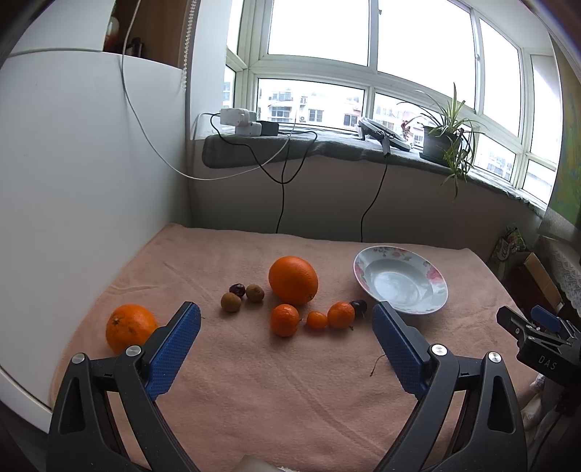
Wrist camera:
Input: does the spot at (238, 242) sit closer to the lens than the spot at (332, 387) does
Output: No
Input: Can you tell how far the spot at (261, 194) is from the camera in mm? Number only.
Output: 578
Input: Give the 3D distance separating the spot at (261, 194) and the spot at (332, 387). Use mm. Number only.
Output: 483
